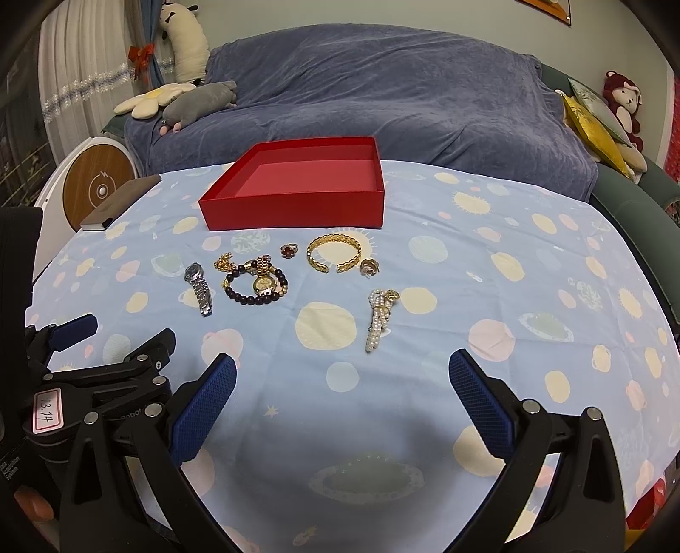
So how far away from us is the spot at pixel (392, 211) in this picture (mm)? Somewhere near 344 mm.
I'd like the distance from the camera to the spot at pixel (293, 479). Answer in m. Depth: 0.132 m.
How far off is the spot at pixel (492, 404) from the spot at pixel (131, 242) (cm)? Looks like 48.9 cm.
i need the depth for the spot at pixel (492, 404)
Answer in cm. Estimated at 7.0 cm.
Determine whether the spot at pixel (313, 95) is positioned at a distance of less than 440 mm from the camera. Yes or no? no
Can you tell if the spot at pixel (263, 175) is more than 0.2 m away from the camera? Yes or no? yes
